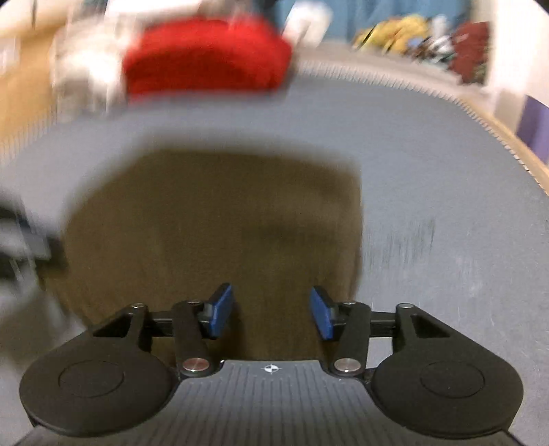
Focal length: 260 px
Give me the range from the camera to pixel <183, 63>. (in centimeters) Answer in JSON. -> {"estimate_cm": 65.1}
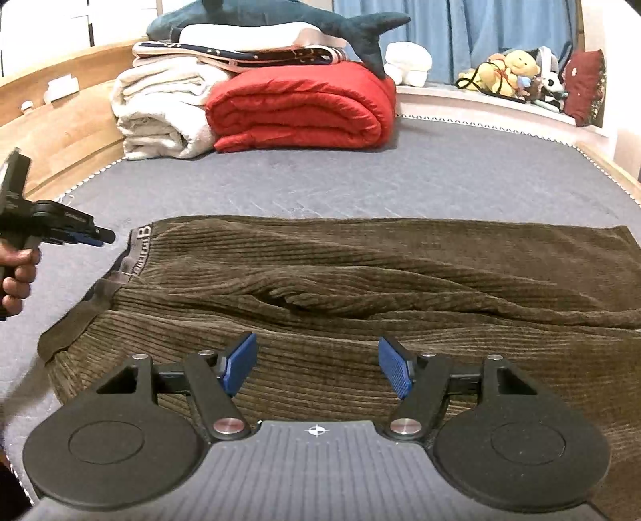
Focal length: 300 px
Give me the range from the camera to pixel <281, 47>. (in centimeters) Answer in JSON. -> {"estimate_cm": 74.1}
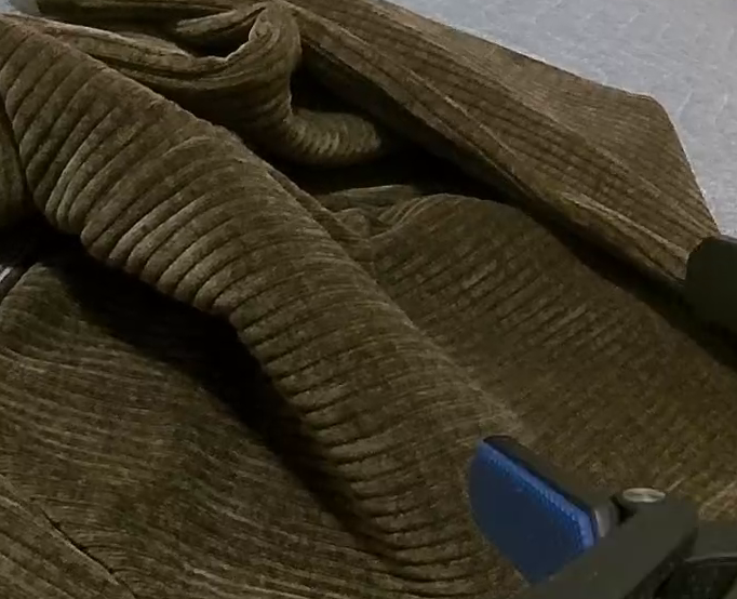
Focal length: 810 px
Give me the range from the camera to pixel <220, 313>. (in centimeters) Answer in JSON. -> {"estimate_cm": 25.2}
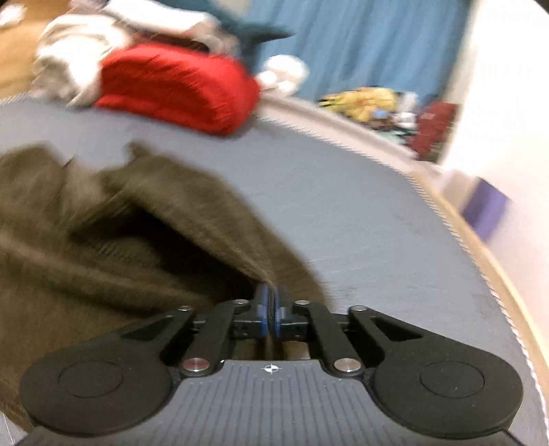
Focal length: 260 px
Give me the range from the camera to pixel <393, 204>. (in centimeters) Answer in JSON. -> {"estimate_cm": 72.9}
